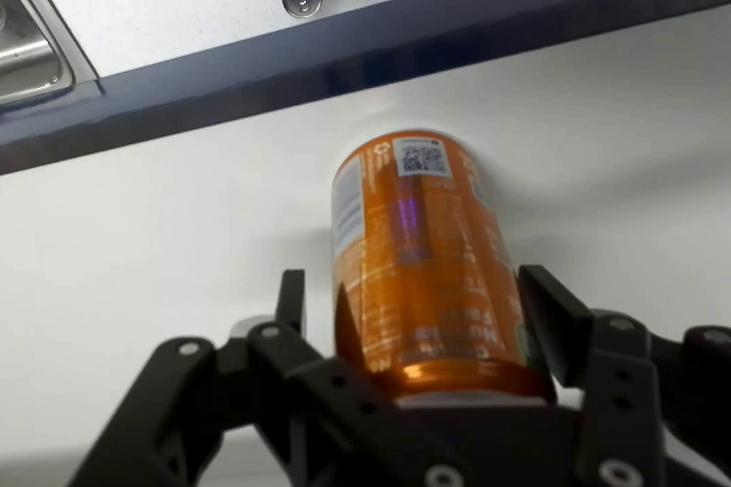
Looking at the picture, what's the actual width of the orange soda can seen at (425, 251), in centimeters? 5.4 cm
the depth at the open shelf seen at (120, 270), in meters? 0.229 m
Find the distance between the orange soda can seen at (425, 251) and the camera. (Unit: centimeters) 13.9 cm
